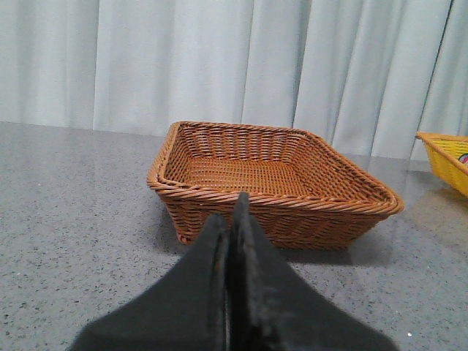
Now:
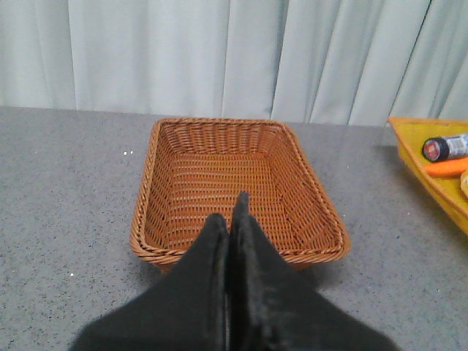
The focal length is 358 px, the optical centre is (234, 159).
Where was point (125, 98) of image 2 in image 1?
[143, 120]
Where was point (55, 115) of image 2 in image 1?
[71, 132]
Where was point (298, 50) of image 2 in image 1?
[318, 75]
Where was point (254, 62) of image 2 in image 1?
[273, 86]
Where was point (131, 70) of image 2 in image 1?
[152, 91]
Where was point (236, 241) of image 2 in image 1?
on the gripper
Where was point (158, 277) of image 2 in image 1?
[173, 243]
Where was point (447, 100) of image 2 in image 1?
out of view
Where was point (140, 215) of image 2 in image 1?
[159, 167]
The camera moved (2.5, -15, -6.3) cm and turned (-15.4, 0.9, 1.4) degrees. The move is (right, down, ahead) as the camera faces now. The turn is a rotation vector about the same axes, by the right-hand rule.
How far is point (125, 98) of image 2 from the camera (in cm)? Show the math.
Same point in image 1: (143, 120)
Lens distortion: small
Without the rotation = (143, 120) rotated by (15.4, -0.9, -1.4) degrees = (128, 19)
Parallax in y = 19 - 98 = -79 px
Pixels from centre = 19 - 159 = -140 px
Depth = (focal length · move down - pixels from centre · move ahead) / parallax = (358 · (-15) - (-140) · (-6.3)) / (-79) = (-5370 - 882) / (-79) = -6252 / (-79) = 79.1 cm
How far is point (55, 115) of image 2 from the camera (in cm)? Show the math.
Same point in image 1: (71, 132)
Lens distortion: small
Without the rotation = (71, 132) rotated by (15.4, -0.9, -1.4) degrees = (53, 35)
Parallax in y = 35 - 115 = -80 px
Pixels from centre = 35 - 159 = -124 px
Depth = (focal length · move down - pixels from centre · move ahead) / parallax = (358 · (-15) - (-124) · (-6.3)) / (-80) = (-5370 - 781.2) / (-80) = -6151.2 / (-80) = 76.9 cm
